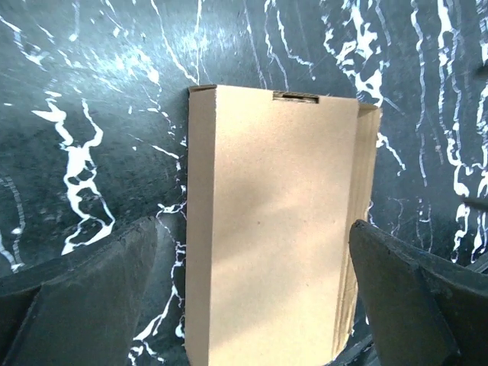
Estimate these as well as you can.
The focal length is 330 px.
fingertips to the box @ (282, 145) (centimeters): 5.1
